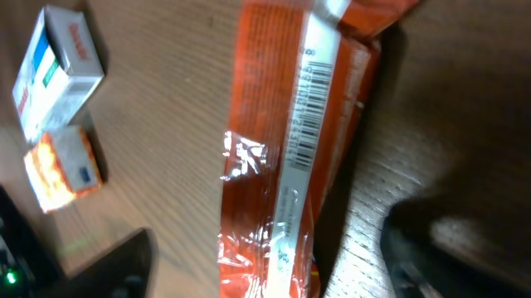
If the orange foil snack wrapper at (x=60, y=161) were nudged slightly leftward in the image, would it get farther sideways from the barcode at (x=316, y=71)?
yes
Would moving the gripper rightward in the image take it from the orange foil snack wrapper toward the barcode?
yes
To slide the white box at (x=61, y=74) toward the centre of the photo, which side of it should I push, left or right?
left
